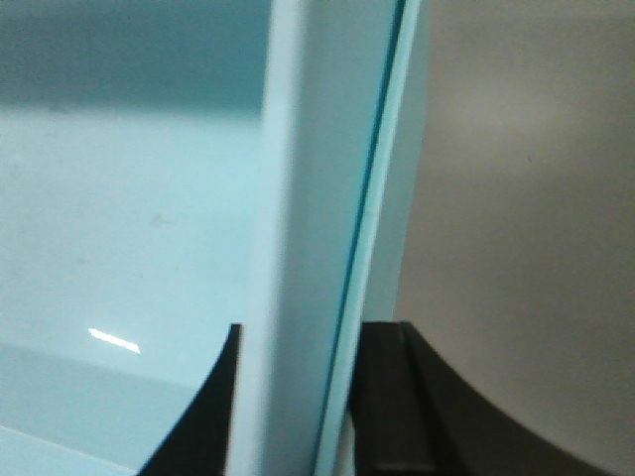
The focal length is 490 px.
### How far is point (238,290) away from point (36,202), in m?
0.104

### Measure the straight-line distance from point (260,56) to point (112,202). Report lengths in m.
0.087

### is the camera less than 0.1 metres away from point (260,56)
Write 1 for yes and 0 for no.
0

### Q: distance between point (220,429) and point (361,337), in m?
0.037

### Determine whether point (238,290) is located at a distance greater than 0.5 metres from the camera. Write 1 for yes and 0 for no.
0

### i need the depth for point (112,202)
Report lengths in m.
0.209

### Checking: how far is point (36,202) from my camera right now, in m?
0.223

### Tell me if point (199,335) is beyond 0.37 metres from the camera. Write 1 for yes and 0 for no.
0

